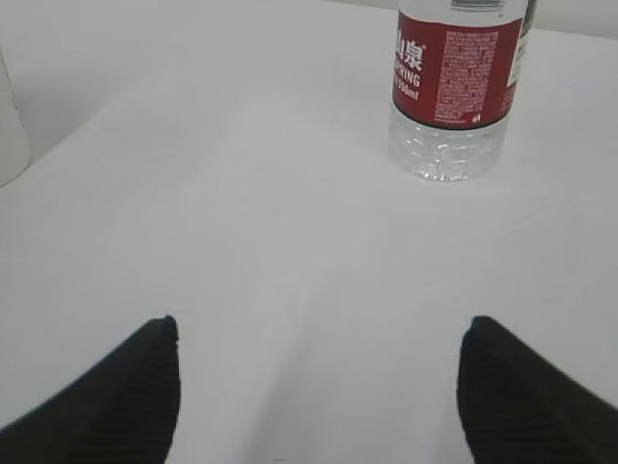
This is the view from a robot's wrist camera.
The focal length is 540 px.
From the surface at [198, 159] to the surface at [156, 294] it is 10.0 cm.
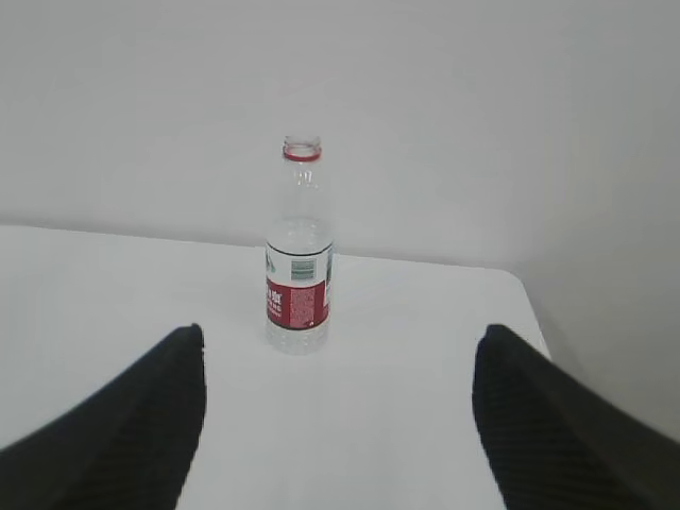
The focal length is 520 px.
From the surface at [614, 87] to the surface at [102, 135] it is 58.2 cm.
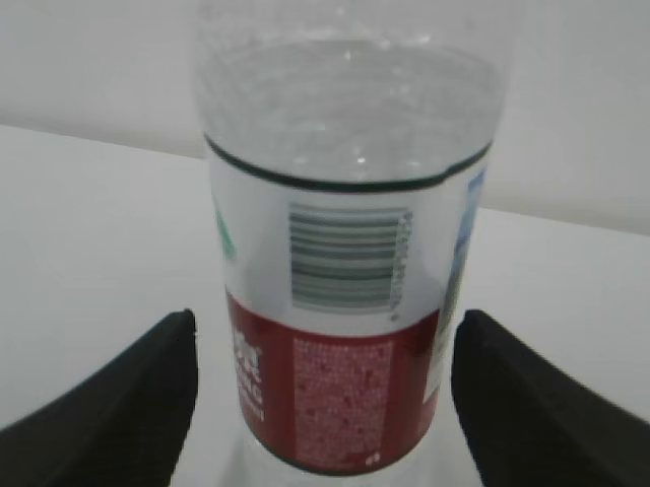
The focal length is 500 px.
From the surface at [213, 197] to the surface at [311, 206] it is 23.8 cm.
